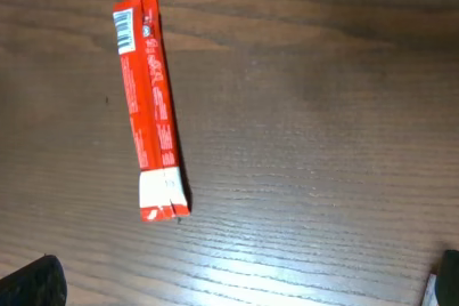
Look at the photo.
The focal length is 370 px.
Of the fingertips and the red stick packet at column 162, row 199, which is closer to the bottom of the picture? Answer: the fingertips
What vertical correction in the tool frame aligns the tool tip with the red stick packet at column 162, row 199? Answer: 6.5 centimetres down
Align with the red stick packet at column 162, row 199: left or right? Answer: left
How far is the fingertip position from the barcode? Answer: 22.7 centimetres
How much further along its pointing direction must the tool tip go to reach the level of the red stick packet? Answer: 14.6 centimetres
